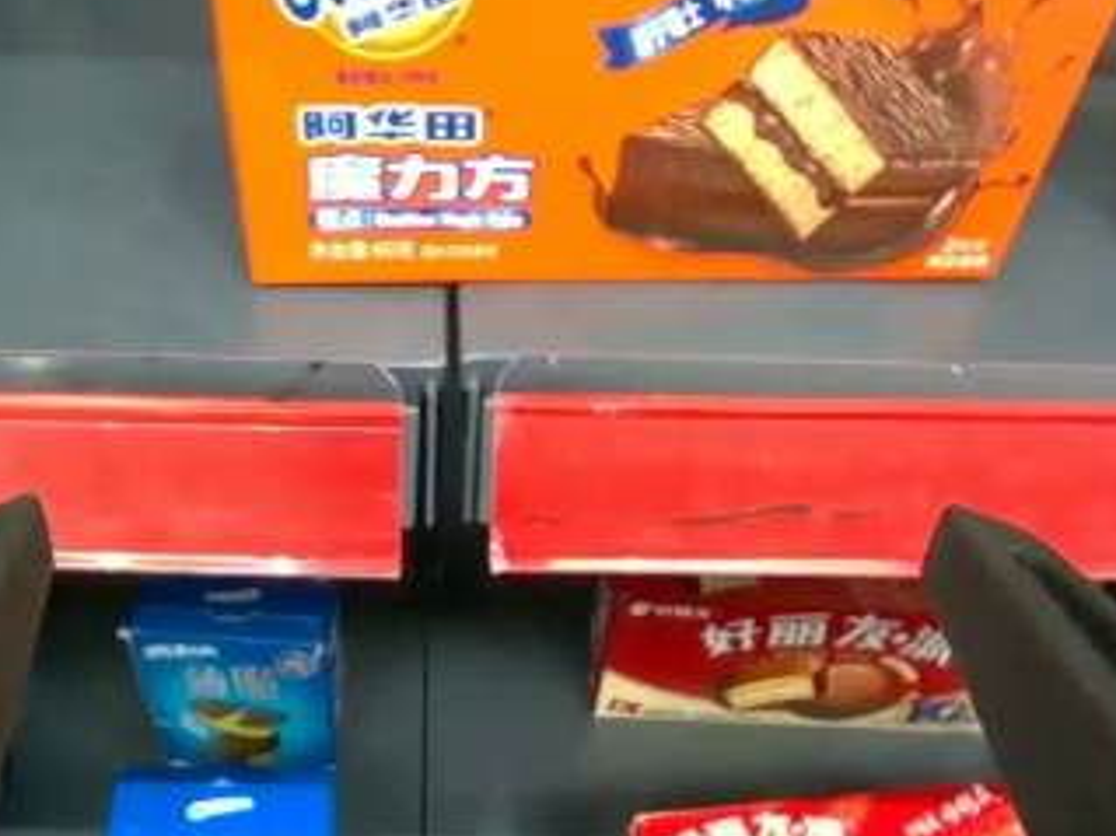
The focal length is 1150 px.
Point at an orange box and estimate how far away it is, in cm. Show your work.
Position in the image: (533, 113)
Edge pixels: (229, 113), (1068, 113)
Span in pixels = 1068 - 229 = 839 px
True span ≈ 17.0 cm
Distance = focal length × true span / span in pixels = 1150 × 17.0 / 839 = 23.3 cm
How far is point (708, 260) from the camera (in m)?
0.260
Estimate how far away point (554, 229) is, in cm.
25.4
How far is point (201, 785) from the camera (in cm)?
47.6
